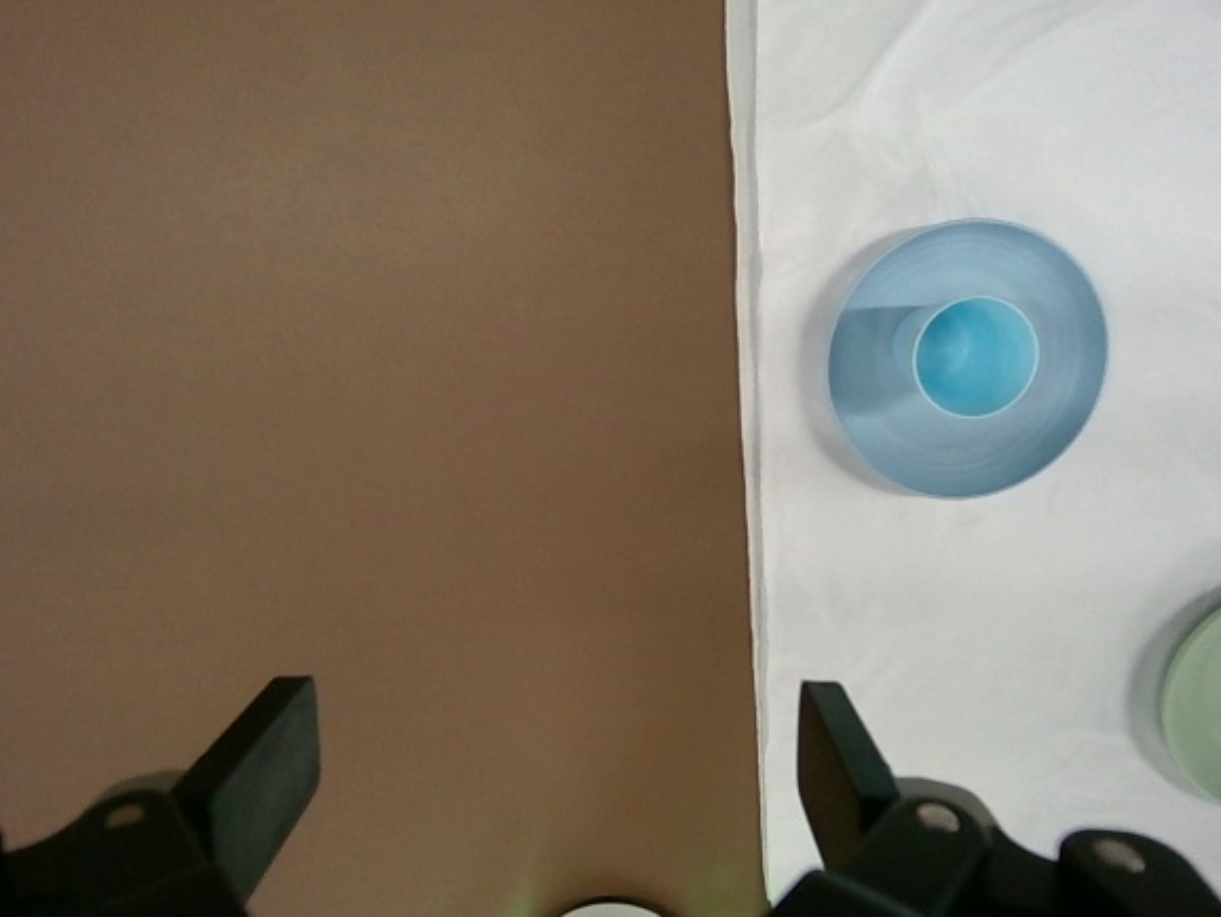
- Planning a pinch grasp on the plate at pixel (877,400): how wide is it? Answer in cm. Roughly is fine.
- About 20 centimeters across.
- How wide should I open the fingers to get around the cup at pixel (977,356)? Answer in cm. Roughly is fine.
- 9 centimeters or so.
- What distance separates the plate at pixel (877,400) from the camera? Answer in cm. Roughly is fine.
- Around 60 centimeters.
